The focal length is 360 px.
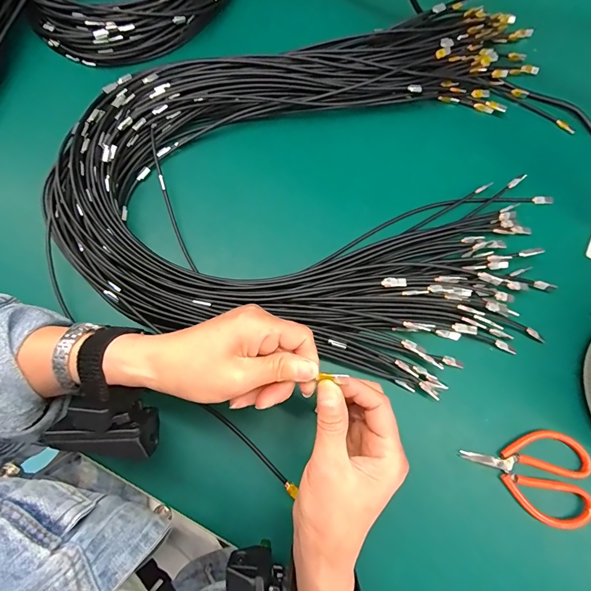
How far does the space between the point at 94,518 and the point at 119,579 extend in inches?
1.52

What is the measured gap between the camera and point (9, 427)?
0.253 meters

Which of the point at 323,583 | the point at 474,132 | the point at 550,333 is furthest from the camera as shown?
the point at 474,132

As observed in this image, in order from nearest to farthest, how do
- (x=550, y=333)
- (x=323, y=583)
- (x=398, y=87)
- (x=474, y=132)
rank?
1. (x=323, y=583)
2. (x=550, y=333)
3. (x=398, y=87)
4. (x=474, y=132)

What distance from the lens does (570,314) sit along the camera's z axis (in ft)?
1.252

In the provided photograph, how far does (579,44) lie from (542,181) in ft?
0.893

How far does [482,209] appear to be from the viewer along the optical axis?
407 millimetres

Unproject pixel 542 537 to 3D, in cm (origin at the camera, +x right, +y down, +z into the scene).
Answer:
(21.4, 20.9, 32.7)

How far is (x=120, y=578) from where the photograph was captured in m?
0.227

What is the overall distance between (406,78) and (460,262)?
224mm

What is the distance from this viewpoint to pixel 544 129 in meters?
0.454

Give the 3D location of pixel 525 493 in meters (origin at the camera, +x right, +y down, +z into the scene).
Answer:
(0.203, 0.174, 0.330)

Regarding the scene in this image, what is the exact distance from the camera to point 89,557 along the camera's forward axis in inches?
8.44

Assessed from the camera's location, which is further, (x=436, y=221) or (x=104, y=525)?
(x=436, y=221)

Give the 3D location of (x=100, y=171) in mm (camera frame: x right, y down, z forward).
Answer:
(-191, -122, 348)

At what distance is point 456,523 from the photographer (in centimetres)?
33.1

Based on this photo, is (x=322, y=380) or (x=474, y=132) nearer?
(x=322, y=380)

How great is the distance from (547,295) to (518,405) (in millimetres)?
118

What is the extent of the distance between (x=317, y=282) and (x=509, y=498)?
0.845 ft

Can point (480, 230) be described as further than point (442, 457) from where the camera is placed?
Yes

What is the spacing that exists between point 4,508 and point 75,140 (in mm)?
313

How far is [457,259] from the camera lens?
37.8cm

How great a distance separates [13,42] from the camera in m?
0.418
